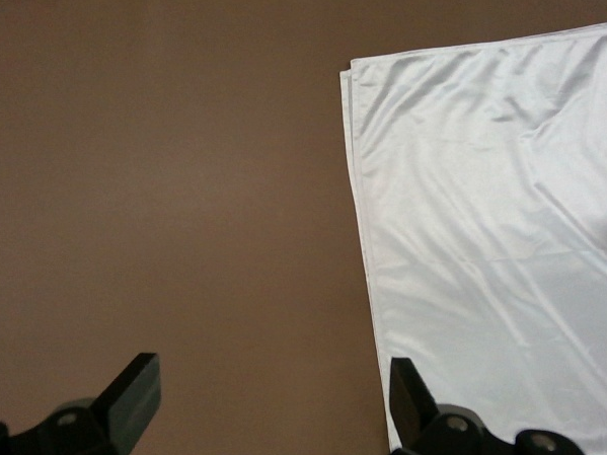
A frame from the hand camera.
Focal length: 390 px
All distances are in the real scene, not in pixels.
Q1. distance from point (406, 391) to point (104, 414)? Tell me briefly.
A1. ~3.6 in

Q2. Would you say point (466, 148) or point (104, 414) is farther from the camera? Answer in a sentence.
A2. It's point (466, 148).

Q3. Tell me the distance from the viewpoint to point (57, 324). Tell me briefly.
A3. About 26.0 in.

